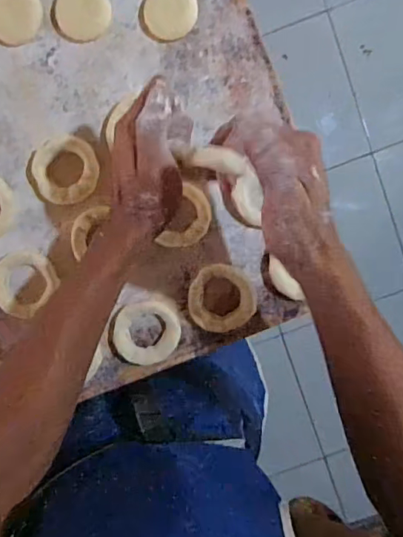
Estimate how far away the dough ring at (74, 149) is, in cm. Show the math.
Edge pixels: (28, 170), (100, 170)
Physical size ~ 6.5 cm
Size in the image = 100 - 28 = 72 px
Focal length ~ 510 px
Distance from the camera = focal length * physical size / size in the image = 510 * 6.5 / 72 = 46.0 cm
